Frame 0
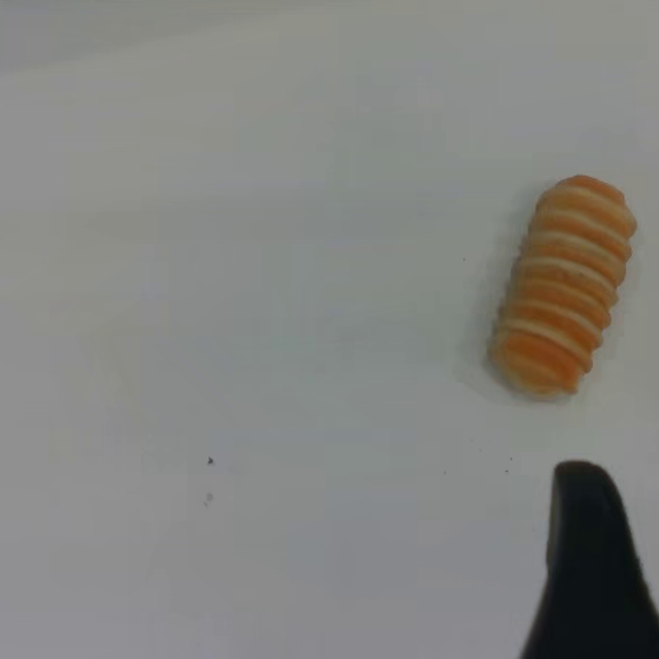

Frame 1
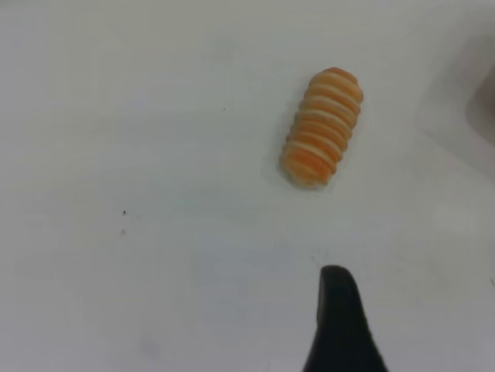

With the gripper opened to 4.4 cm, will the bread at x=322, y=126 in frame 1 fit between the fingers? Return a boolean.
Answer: false
